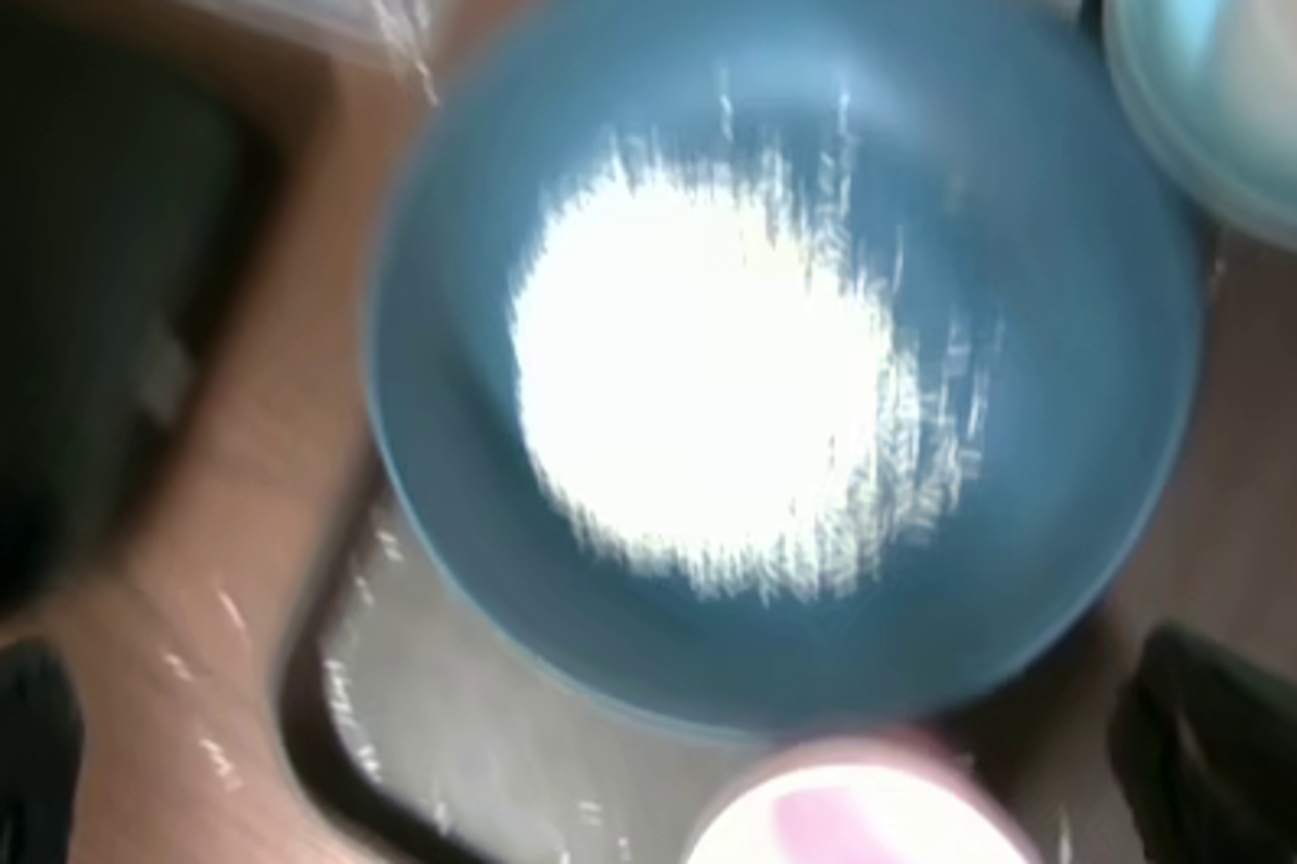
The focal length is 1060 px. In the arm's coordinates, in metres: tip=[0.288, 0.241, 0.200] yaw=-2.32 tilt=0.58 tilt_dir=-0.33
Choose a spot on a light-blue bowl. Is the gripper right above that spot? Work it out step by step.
Light-blue bowl: pixel (1028, 210)
Where the gripper would land: (774, 531)
Gap right in the image ≈ 0.067 m
Gap up in the image ≈ 0.084 m
Image right, in the arm's axes = (cos(yaw), sin(yaw)) = (cos(-2.32), sin(-2.32)) = (-0.681, -0.732)
Image up, in the arm's axes = (-sin(yaw), cos(yaw)) = (0.732, -0.681)
Move = gap right · image right + gap up · image up = 0.067 · (-0.681, -0.732) + 0.084 · (0.732, -0.681) = (0.016, -0.106) m
Goal = tip + move = (0.288, 0.241) + (0.016, -0.106) = (0.304, 0.135) m
Length of the move = √(0.016² + (-0.106)²) = 0.107 m
Lined up (within 0.02 m)? 0.107 ≥ 0.02, so no
